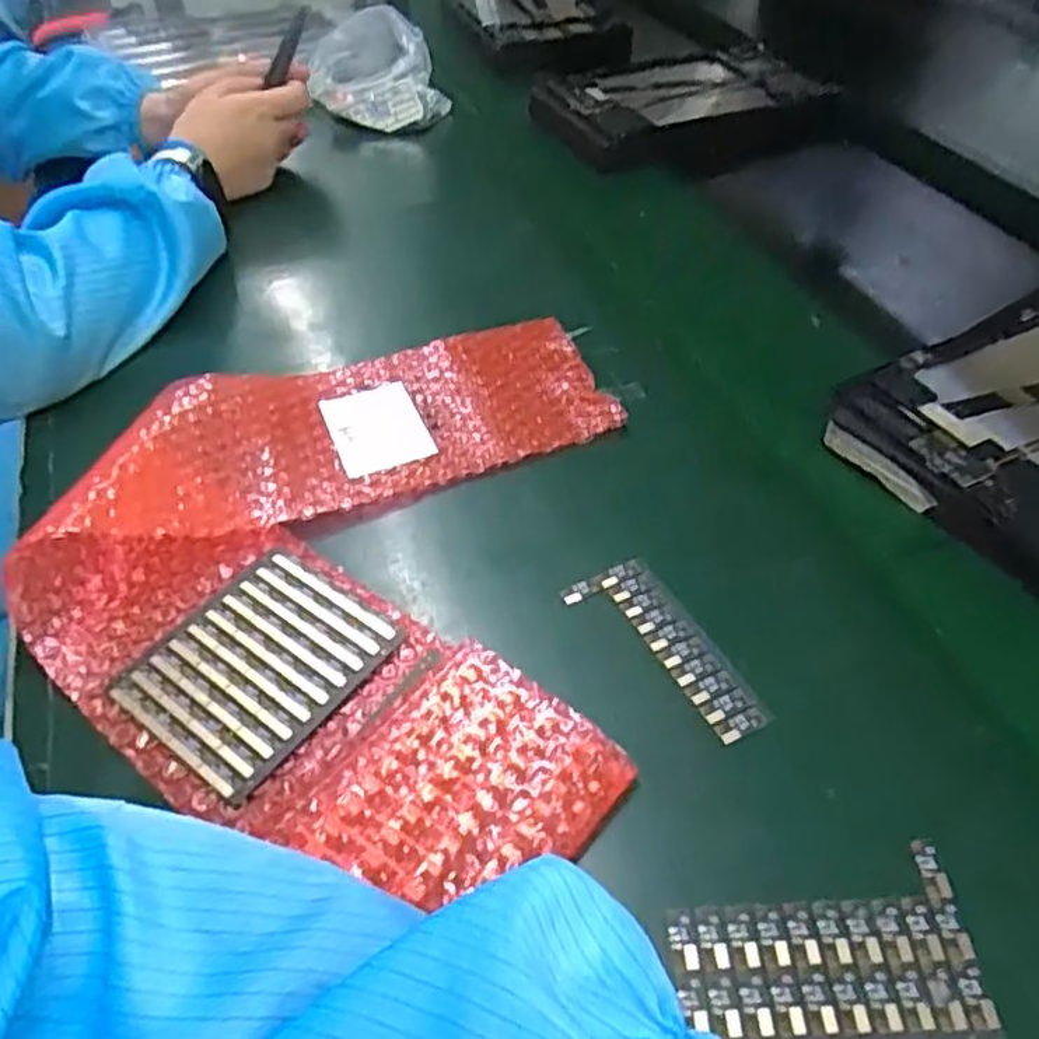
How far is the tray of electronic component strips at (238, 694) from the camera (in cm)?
36.2
